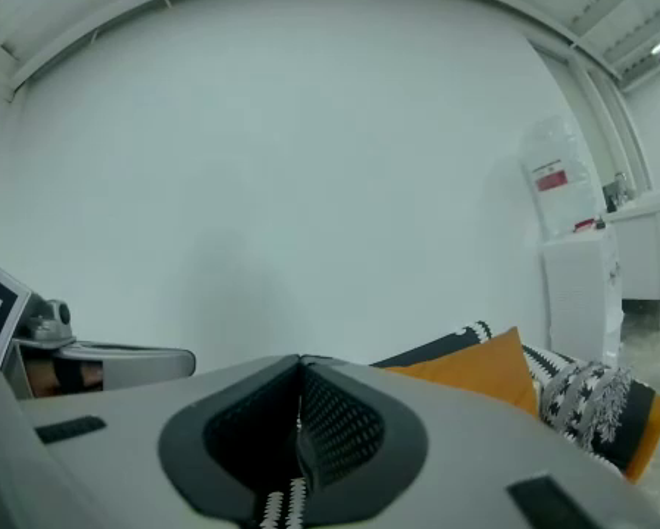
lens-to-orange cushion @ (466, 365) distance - 55 cm.
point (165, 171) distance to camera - 64 cm.
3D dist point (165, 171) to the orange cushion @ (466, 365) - 115 cm.
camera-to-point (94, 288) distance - 58 cm.
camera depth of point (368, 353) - 73 cm.
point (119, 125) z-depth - 60 cm.
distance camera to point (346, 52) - 76 cm.
